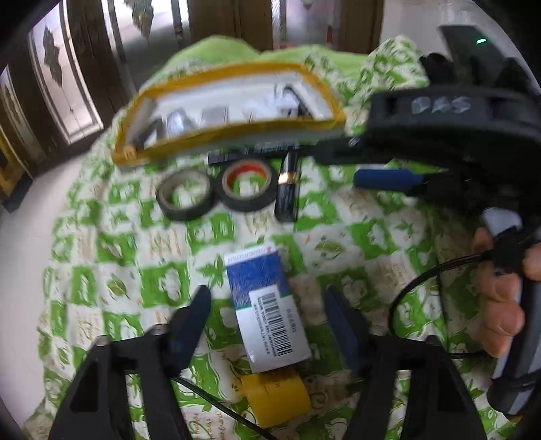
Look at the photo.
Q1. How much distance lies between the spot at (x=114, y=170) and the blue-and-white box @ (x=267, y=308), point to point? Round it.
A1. 26 centimetres

